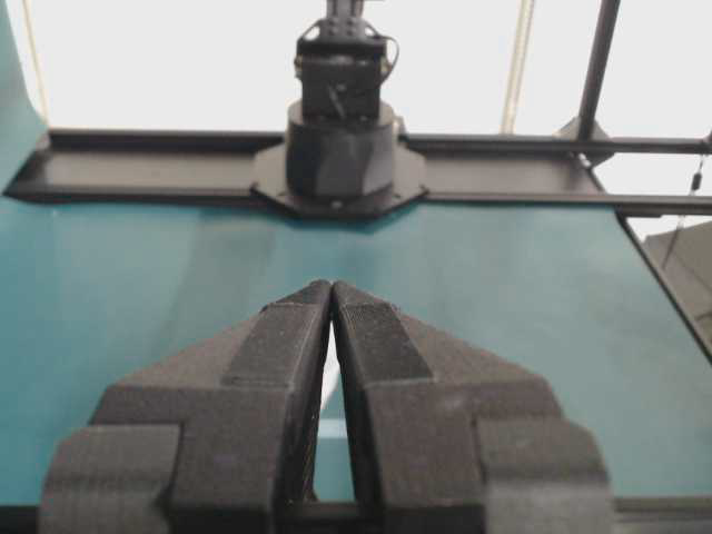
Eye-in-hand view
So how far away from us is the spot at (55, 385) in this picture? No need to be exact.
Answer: Its depth is about 21 inches.
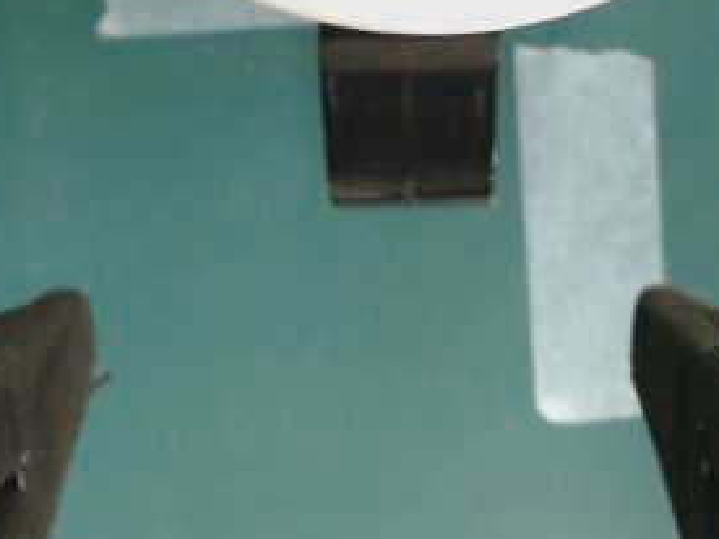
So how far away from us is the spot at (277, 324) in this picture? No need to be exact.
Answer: Its depth is about 9 inches.
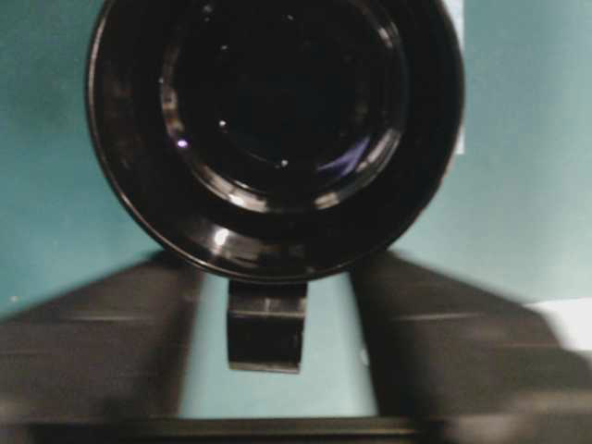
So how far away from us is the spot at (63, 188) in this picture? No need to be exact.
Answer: Its depth is about 7 inches.
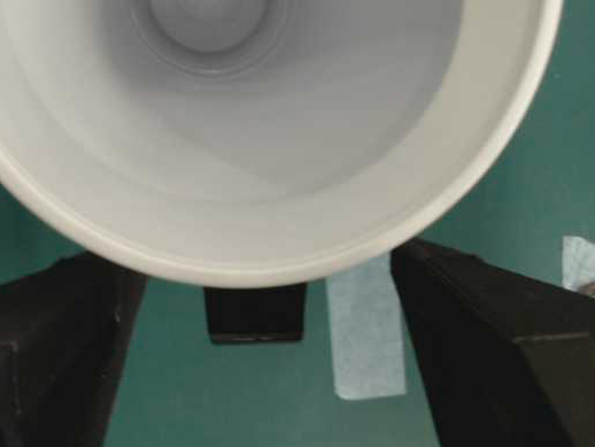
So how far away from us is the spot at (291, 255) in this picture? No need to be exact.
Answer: Its depth is about 4 inches.
